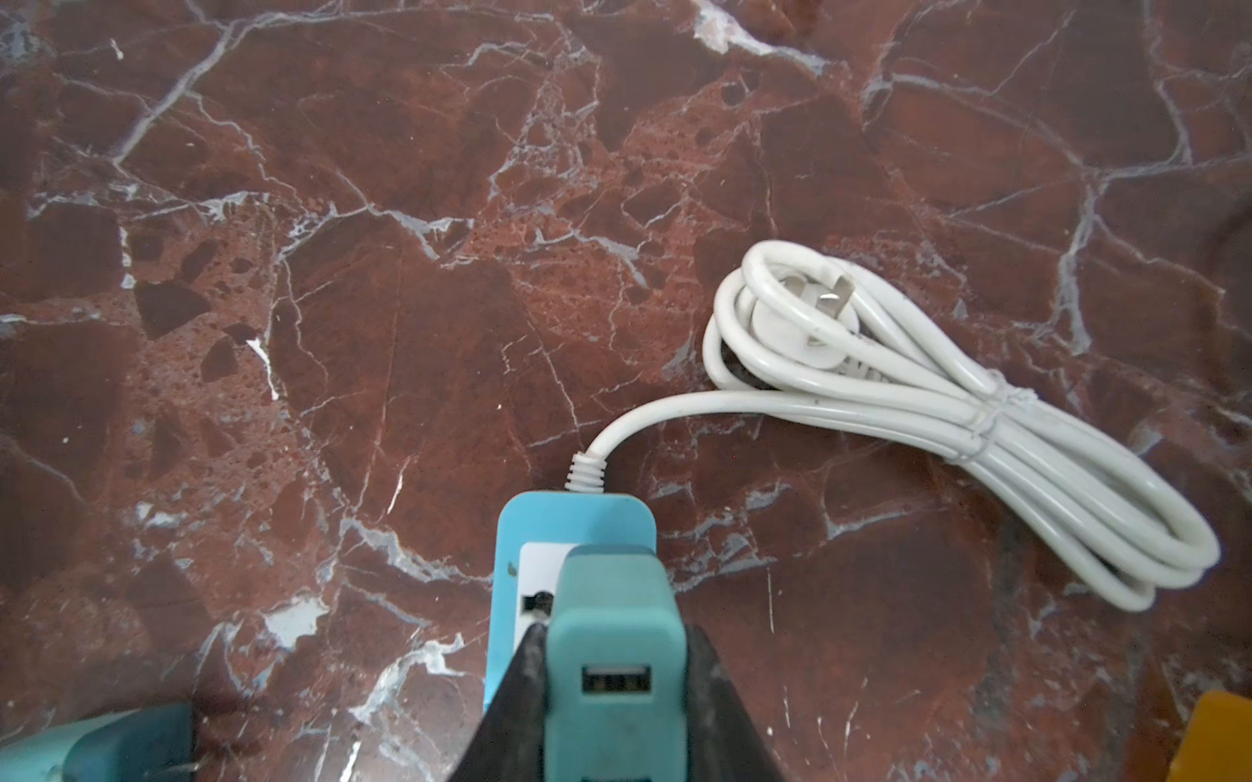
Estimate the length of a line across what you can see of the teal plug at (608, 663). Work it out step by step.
Actual span ≈ 2.4 cm
Edges: (546, 663), (685, 663)
Apparent span = 685 − 546 = 139 px
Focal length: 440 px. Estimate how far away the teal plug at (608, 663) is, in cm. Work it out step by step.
Distance from the camera = focal length × actual span ÷ apparent span = 440 × 2.4 ÷ 139 = 7.6 cm
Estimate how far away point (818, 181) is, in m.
0.196
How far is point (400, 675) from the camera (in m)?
0.155
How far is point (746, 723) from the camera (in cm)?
6.2
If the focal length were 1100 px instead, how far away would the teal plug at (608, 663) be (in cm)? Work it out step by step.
Distance from the camera = focal length × actual span ÷ apparent span = 1100 × 2.4 ÷ 139 = 19.0 cm
